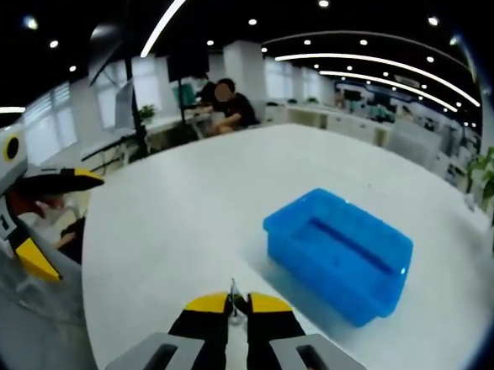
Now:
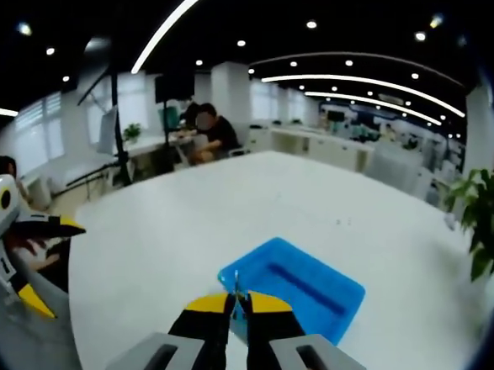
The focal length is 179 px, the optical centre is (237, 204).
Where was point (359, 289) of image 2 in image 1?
[407, 242]
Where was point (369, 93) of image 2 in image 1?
[385, 74]
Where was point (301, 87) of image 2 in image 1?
[316, 65]
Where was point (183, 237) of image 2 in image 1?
[211, 196]
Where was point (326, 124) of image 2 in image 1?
[343, 103]
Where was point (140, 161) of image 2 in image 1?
[156, 142]
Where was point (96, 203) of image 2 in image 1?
[113, 174]
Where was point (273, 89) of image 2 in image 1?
[287, 68]
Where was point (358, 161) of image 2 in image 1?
[376, 139]
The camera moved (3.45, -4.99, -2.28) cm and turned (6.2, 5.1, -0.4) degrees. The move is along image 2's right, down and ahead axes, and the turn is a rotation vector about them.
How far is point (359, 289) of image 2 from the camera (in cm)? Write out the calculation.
Match in image 1: (407, 242)
Lens distortion: too large to triangulate
Estimated depth ≈ 17.9 cm
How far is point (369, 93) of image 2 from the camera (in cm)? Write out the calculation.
Match in image 1: (385, 74)
Lens distortion: too large to triangulate
Estimated depth ≈ 300.2 cm
